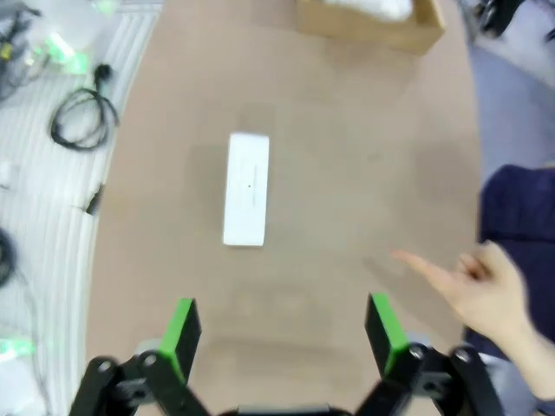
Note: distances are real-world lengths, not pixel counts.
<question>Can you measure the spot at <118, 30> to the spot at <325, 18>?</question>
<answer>48.7 centimetres.</answer>
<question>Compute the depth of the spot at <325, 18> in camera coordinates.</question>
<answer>42.6 centimetres.</answer>
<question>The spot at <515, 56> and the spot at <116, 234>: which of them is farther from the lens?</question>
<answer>The spot at <515, 56>.</answer>
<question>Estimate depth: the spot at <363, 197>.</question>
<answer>44.7 centimetres.</answer>
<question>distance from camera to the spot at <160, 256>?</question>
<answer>41.1 centimetres.</answer>
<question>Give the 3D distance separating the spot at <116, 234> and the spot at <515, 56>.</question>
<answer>262.8 centimetres.</answer>
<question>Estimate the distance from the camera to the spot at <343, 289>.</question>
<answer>43.0 centimetres.</answer>
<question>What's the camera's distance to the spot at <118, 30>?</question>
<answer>58.0 centimetres.</answer>
